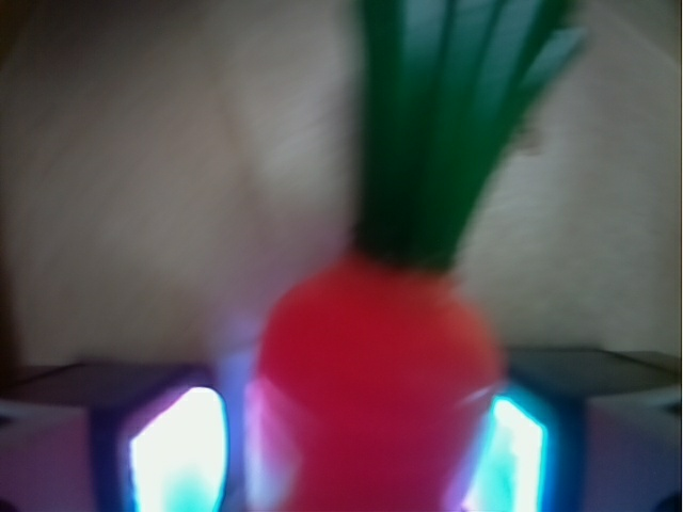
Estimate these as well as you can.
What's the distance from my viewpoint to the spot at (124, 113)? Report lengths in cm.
5.7cm
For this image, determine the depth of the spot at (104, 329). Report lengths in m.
0.061m
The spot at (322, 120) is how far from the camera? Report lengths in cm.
5.7cm
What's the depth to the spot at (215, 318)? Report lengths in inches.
2.4in
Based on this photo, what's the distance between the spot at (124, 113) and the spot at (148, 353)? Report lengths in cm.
4.2cm
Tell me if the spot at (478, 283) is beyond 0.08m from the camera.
no
